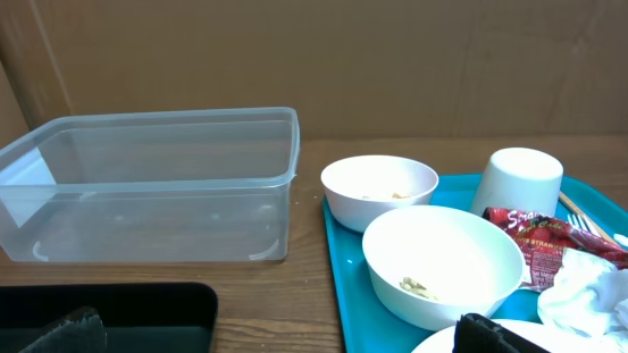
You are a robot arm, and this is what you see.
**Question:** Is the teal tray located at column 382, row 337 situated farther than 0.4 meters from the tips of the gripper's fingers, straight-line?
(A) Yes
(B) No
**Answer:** (B) No

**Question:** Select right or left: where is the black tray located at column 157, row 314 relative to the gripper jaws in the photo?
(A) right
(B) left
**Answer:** (B) left

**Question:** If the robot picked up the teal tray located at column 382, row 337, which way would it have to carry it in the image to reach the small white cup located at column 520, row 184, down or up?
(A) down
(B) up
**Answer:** (B) up

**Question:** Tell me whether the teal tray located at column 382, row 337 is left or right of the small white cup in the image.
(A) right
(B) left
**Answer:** (B) left

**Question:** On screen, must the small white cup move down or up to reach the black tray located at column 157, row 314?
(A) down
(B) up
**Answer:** (A) down

